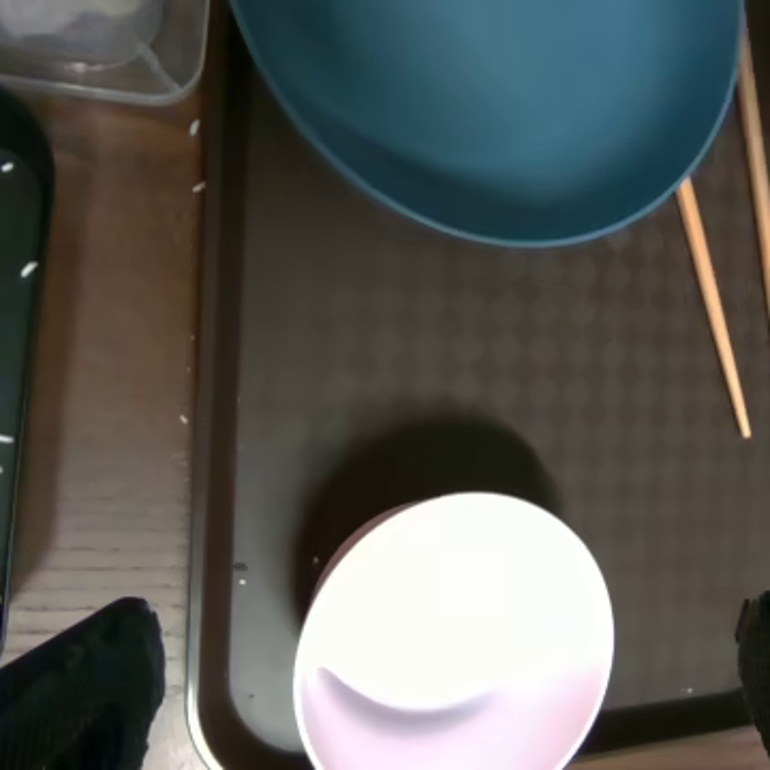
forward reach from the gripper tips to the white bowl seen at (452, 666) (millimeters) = 132
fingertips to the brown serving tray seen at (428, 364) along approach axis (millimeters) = 189
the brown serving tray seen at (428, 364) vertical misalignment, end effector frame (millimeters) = 45 down
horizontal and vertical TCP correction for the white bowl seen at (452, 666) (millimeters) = 3 right, 153 down
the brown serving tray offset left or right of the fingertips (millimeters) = 7 left
